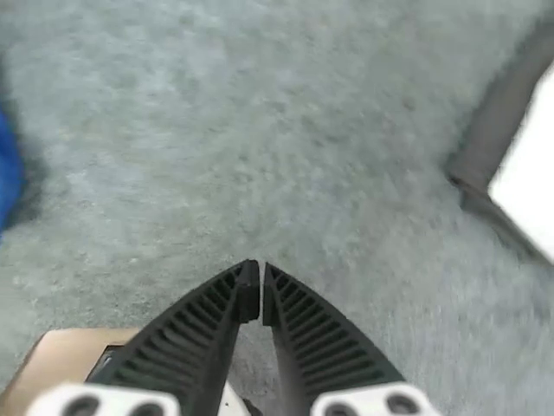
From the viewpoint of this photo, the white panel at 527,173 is 0.23 m away.
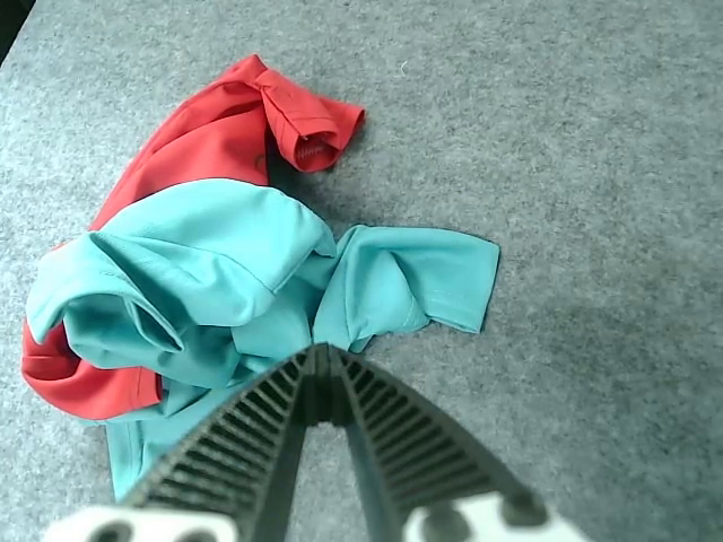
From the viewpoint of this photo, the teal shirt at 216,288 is 0.24 m away.
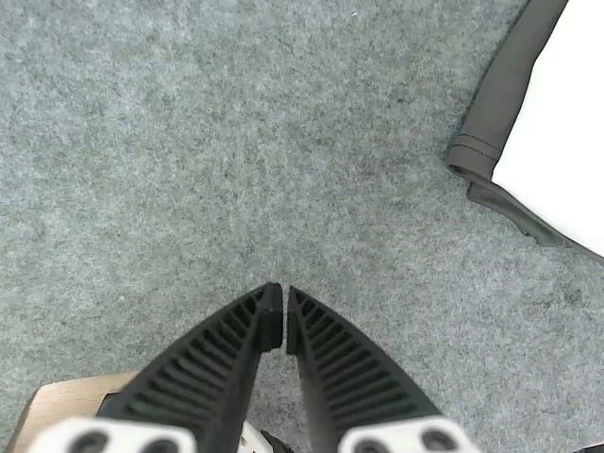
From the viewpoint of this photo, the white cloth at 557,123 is 0.24 m away.
